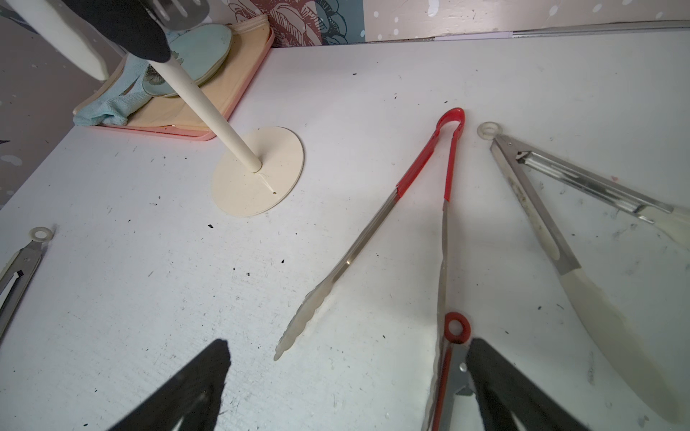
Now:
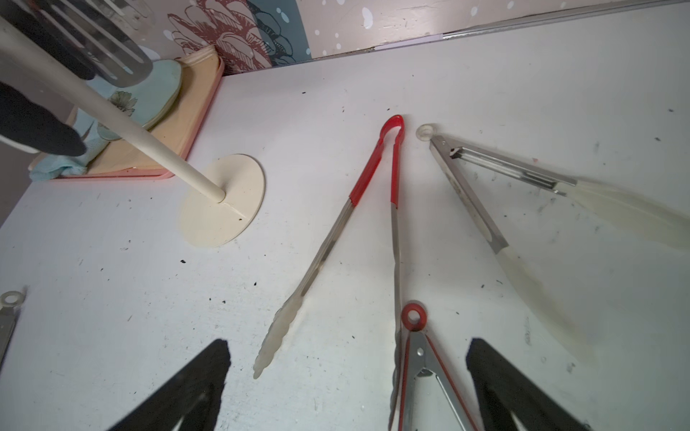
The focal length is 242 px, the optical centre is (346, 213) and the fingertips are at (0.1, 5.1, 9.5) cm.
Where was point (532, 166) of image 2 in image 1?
[614, 183]
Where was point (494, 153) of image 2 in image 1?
[568, 163]
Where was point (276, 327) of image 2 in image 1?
[302, 312]
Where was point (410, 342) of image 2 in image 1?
[451, 355]
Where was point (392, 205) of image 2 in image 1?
[445, 203]
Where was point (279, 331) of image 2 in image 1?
[304, 316]
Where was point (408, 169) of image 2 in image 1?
[463, 167]
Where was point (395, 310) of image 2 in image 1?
[438, 316]
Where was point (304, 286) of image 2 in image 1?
[337, 273]
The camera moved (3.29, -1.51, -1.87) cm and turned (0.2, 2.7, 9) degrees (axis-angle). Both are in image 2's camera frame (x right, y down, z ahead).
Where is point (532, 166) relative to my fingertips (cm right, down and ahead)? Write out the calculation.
Match in image 1: (614, 183)
Lens distortion: small
Corrected for the turn = (614, 183) rotated by (-0.2, -2.7, -9) degrees = (582, 147)
Parallax in x = 582 - 532 = 50 px
Pixels from centre = 582 - 346 = 236 px
Depth = (focal length * move right - pixels from centre * move ahead) / parallax = (242 * 3.29 - 236 * (-1.87)) / 50 = (796.18 - (-441.32)) / 50 = 1237.5 / 50 = 24.8 cm
Right of the camera ≈ 19.1 cm
Down from the camera ≈ -4.4 cm
From the fingertips = (right, down, depth) - fingertips = (19.1, -4.4, 24.8) - (0.1, 5.1, 9.5) = (19.0, -9.5, 15.3) cm
Would the fingertips close on that exact spot? no
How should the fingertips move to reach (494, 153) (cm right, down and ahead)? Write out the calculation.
Match in image 1: (568, 163)
Lens distortion: small
Corrected for the turn = (568, 163) rotated by (-0.2, -2.7, -9) degrees = (538, 134)
Parallax in x = 538 - 494 = 44 px
Pixels from centre = 538 - 346 = 192 px
Depth = (focal length * move right - pixels from centre * move ahead) / parallax = (242 * 3.29 - 192 * (-1.87)) / 44 = (796.18 - (-359.04)) / 44 = 1155.22 / 44 = 26.3 cm
Right of the camera ≈ 16.1 cm
Down from the camera ≈ -6.1 cm
From the fingertips = (right, down, depth) - fingertips = (16.1, -6.1, 26.3) - (0.1, 5.1, 9.5) = (16.0, -11.2, 16.8) cm
Would the fingertips close on that exact spot? no
